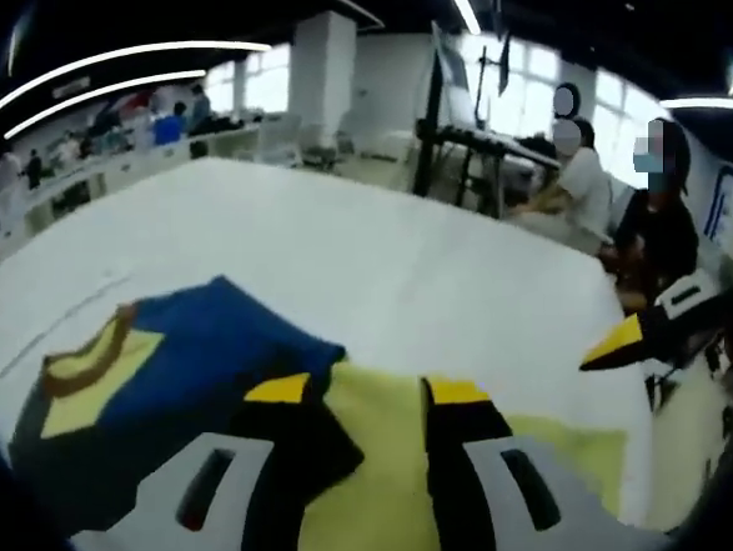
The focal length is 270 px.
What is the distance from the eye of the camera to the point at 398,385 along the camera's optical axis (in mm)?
160

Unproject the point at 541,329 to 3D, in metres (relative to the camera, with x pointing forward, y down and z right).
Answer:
(0.211, 0.053, 0.167)

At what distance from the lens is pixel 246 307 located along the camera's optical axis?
0.200m

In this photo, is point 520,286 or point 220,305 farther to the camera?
point 520,286

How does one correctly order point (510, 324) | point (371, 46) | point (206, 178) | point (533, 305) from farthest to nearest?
point (371, 46) → point (206, 178) → point (533, 305) → point (510, 324)

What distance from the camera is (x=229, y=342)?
168 millimetres

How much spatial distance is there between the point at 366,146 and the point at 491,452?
4945 mm

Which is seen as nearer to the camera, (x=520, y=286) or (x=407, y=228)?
(x=520, y=286)

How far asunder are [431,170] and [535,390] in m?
0.656

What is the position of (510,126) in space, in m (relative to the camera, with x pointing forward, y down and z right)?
(3.150, -2.238, 2.198)

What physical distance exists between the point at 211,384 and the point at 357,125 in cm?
497.1

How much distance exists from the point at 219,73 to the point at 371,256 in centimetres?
662.5

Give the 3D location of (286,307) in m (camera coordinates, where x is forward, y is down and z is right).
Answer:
(0.216, 0.028, -0.067)

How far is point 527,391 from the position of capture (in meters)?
0.156

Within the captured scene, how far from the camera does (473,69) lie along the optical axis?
3.049 m

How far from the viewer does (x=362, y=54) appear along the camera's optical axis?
3.608 m

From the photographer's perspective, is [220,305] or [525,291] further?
[525,291]

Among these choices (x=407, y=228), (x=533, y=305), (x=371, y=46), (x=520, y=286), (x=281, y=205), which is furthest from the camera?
(x=371, y=46)

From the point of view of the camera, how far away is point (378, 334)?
201 mm

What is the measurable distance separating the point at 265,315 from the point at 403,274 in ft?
0.468

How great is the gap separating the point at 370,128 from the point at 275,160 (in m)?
2.848

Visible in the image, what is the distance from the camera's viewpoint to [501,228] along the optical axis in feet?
1.333

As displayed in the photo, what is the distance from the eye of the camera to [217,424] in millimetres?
119
